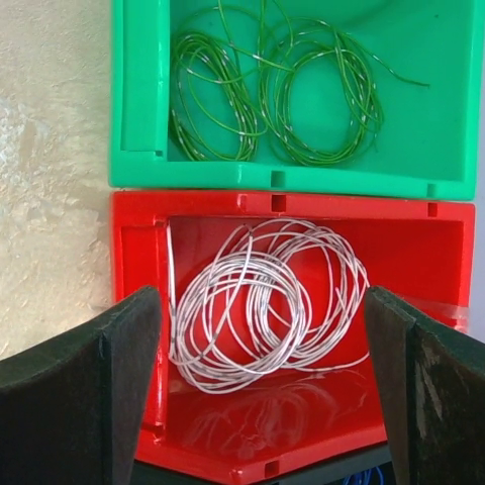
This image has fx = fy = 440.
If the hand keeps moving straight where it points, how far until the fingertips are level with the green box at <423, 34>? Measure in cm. 16.6 centimeters ahead.
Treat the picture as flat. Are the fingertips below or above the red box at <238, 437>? In the picture, the fingertips are above the red box at <238, 437>.
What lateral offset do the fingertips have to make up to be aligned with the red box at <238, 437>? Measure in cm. It comes to 1.1 centimeters left.
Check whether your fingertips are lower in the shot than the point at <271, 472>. No.
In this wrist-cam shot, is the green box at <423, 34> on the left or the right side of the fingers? The answer is right.
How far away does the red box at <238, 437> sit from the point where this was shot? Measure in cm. The camera is 20.1 centimeters from the red box at <238, 437>.
